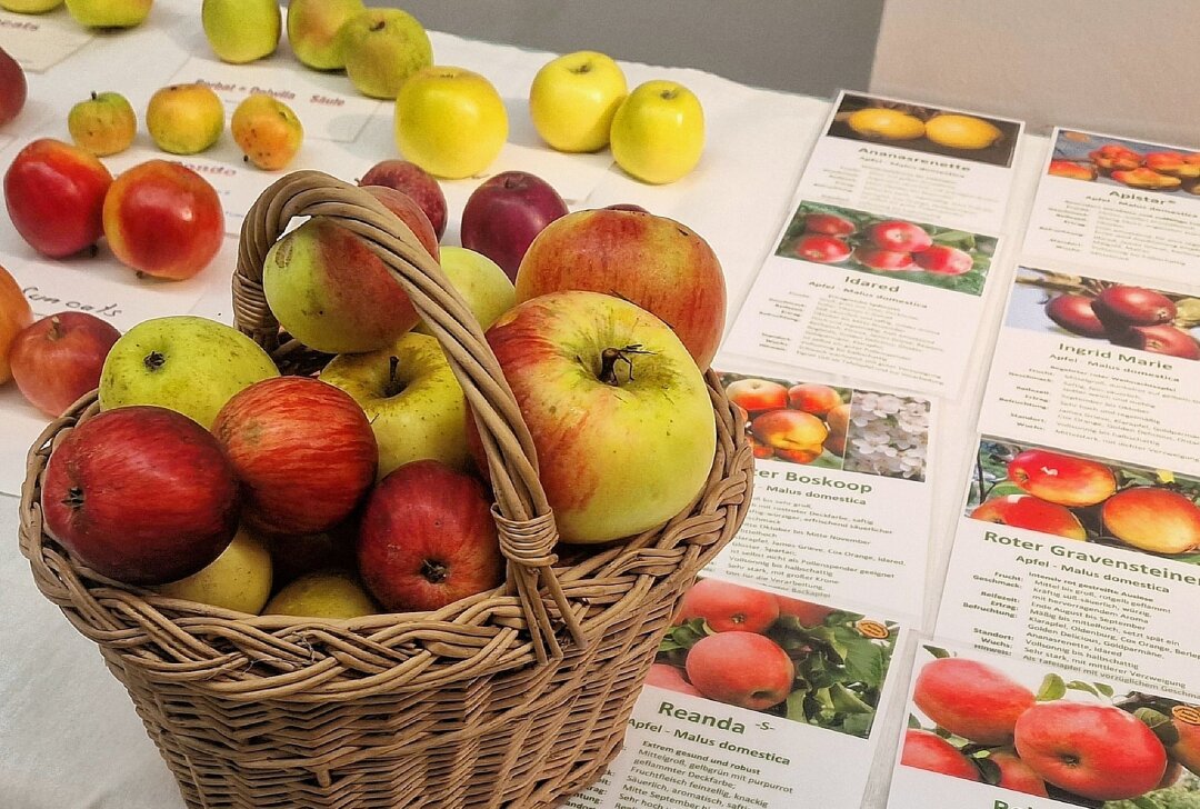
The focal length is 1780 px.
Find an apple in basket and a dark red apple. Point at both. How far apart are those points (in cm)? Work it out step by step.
Apple in basket: pixel (606, 410), depth ≈ 65.4 cm
Dark red apple: pixel (140, 495), depth ≈ 61.7 cm
Difference across the image ≈ 16.4 cm
Depth difference = 65.4 − 61.7 = 3.7 cm
Distance = √(difference across the image² + depth difference²) = √(16.4² + 3.7²) = 16.8 cm
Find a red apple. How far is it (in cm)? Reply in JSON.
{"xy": [633, 269], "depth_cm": 73.9}
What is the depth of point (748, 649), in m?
0.78
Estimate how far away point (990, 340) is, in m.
0.97
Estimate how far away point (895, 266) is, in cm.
102.3
